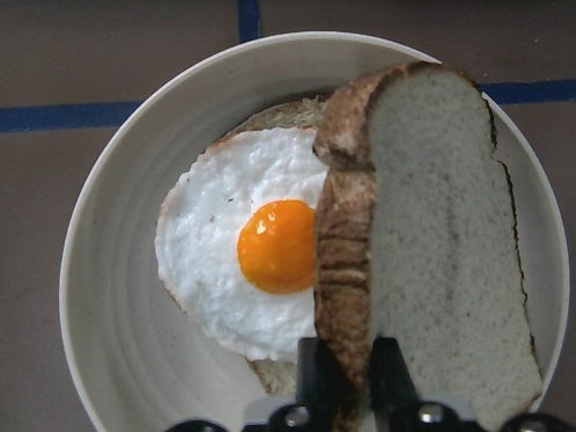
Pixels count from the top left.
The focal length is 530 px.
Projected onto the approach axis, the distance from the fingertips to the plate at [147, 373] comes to 0.049 m.
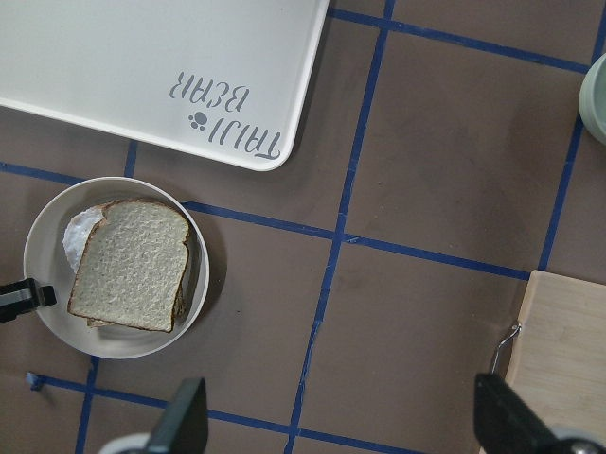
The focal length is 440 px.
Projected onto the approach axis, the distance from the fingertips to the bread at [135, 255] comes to 0.314 m.
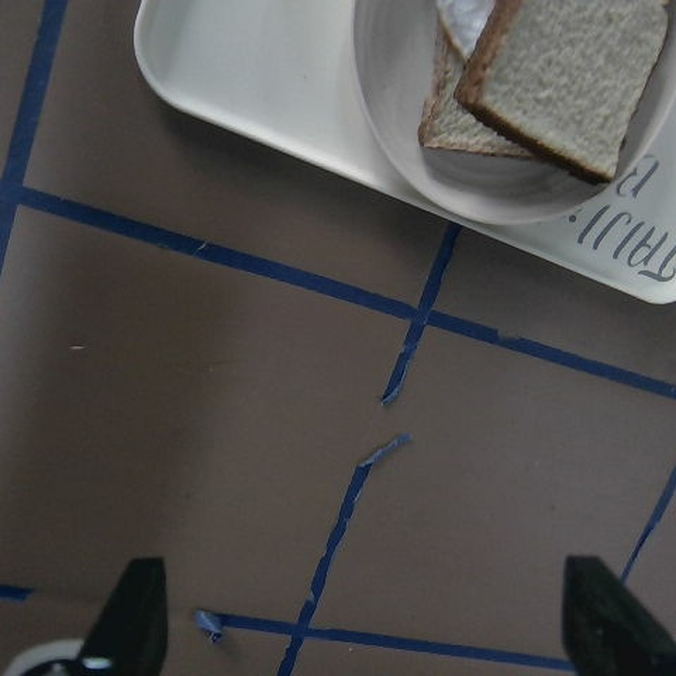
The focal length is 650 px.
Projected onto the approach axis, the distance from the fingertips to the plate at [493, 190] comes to 0.239 m.
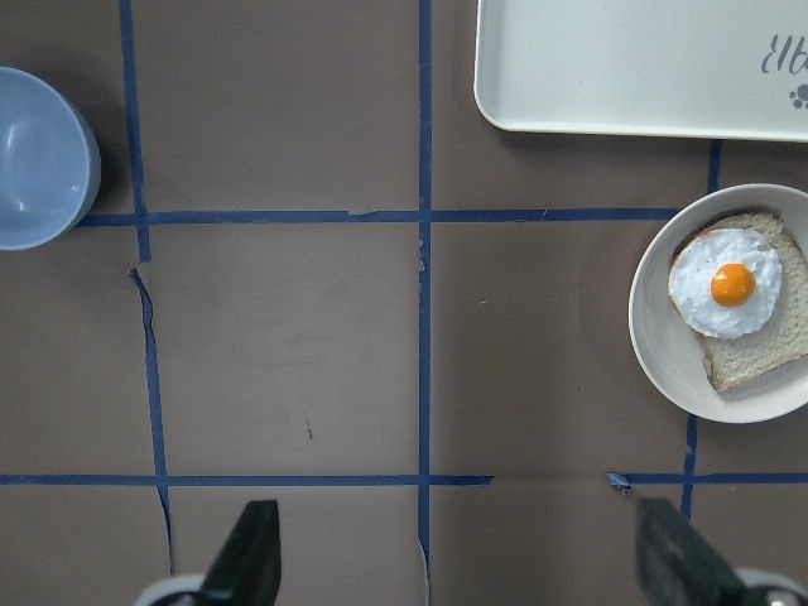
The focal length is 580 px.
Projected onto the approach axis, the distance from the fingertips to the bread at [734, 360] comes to 0.332 m.
